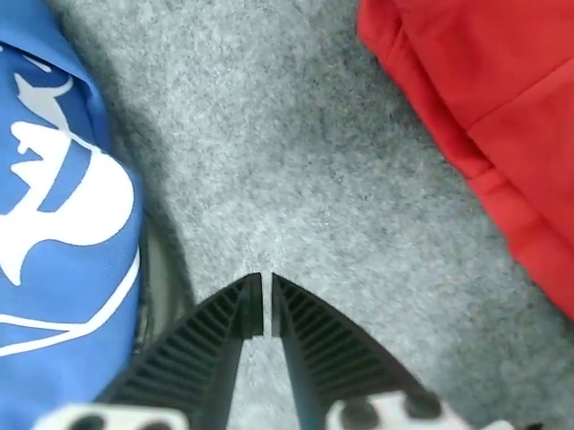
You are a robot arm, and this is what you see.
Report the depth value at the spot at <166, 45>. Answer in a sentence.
The camera is separated from the spot at <166, 45> by 17.8 centimeters.
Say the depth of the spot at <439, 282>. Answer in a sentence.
The depth at the spot at <439, 282> is 18.2 centimeters.
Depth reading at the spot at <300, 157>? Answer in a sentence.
The spot at <300, 157> has a depth from the camera of 18.0 centimeters.
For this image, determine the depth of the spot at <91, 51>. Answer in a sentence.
Looking through the camera, the spot at <91, 51> is about 18.3 centimeters away.
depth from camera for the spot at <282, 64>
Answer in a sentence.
The spot at <282, 64> has a depth from the camera of 17.3 centimeters.
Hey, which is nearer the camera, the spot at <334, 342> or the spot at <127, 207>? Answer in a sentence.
Comparing how far the spot at <334, 342> and the spot at <127, 207> are from the camera, the nearer is the spot at <334, 342>.
